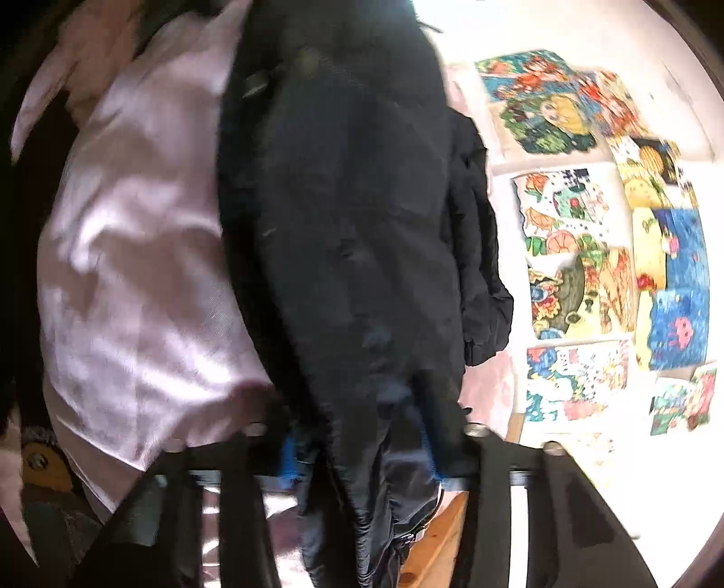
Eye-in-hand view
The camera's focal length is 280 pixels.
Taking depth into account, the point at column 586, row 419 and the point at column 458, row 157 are 908 millimetres apart.
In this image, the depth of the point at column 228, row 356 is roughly 112 millimetres.
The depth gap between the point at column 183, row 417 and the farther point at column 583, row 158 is 488 millimetres.
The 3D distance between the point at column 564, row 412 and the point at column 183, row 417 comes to 1019 millimetres.
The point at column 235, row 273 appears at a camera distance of 110 millimetres.
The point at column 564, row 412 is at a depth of 717 millimetres.
